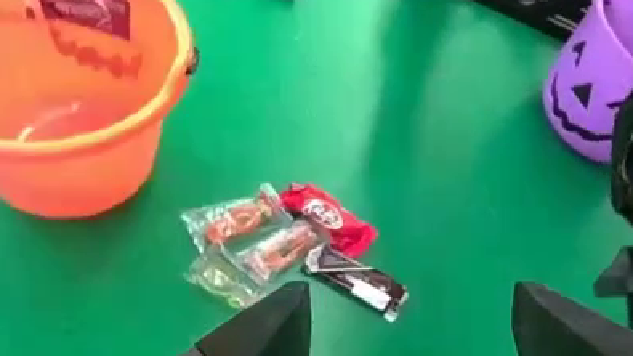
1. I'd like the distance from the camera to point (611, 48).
Close to 0.463 m.
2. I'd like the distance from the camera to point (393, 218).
Close to 0.460 m.
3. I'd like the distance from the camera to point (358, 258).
Close to 0.430 m.
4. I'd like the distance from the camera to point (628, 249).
Close to 0.232 m.
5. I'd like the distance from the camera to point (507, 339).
Close to 0.418 m.
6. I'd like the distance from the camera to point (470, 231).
Close to 0.469 m.
